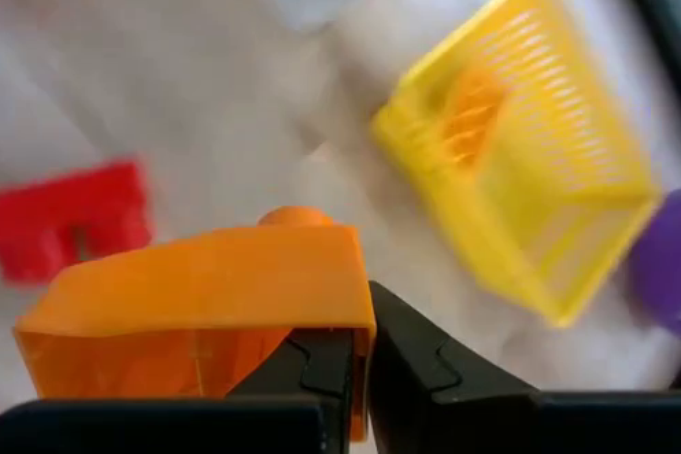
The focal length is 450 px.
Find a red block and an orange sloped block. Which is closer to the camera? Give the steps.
Red block: pixel (25, 220), depth ≈ 15.9 cm
Orange sloped block: pixel (159, 321), depth ≈ 8.0 cm
Comparison: 8.0 < 15.9
Closer: orange sloped block
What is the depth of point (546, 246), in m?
0.270
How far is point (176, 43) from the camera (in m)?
0.209
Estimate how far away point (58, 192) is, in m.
0.162
